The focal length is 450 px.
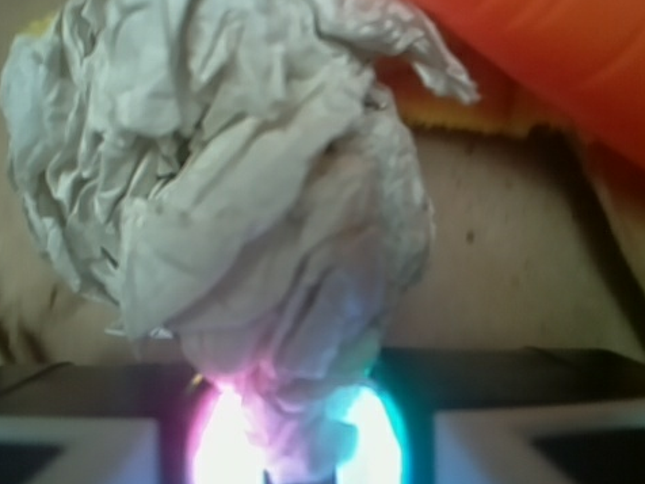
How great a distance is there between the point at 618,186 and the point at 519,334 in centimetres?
3.1

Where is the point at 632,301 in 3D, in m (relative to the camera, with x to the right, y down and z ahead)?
(0.057, 0.011, 0.084)

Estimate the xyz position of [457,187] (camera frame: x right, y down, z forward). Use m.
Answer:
(0.024, -0.010, 0.082)

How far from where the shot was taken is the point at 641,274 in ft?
0.270

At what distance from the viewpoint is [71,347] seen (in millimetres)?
72

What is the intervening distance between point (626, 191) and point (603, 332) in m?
0.026

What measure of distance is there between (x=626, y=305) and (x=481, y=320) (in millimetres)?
28

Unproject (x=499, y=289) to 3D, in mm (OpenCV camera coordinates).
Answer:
(31, 8, 82)

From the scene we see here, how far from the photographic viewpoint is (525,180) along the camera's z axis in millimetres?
83

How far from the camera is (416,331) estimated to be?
0.081 metres

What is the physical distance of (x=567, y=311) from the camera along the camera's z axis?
8.3 cm

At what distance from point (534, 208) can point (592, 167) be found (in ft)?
0.039

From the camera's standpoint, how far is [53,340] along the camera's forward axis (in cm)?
7.2

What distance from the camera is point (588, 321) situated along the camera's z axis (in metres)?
0.084

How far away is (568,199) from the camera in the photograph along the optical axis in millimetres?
84

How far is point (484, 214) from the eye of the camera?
0.082m
